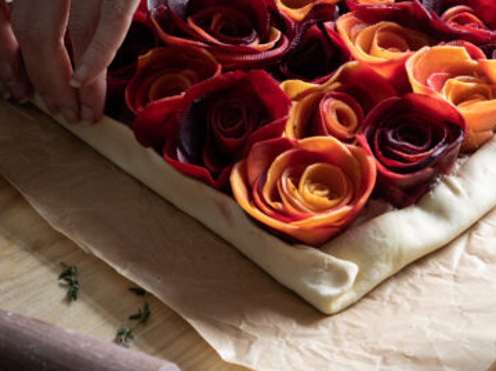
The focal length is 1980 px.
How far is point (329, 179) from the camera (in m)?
0.940
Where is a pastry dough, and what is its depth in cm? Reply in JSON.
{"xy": [370, 235], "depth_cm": 91.8}
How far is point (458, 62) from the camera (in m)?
0.991
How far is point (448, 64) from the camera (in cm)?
99.0
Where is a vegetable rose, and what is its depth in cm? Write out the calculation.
Location: (214, 123)
Edges: (142, 145), (286, 97)
Size in the image = √((286 - 142)² + (145 - 97)²) = 152 px
Physical size ≈ 7.4 cm
Depth = focal length × physical size / size in the image = 1980 × 7.4 / 152 = 96.4 cm
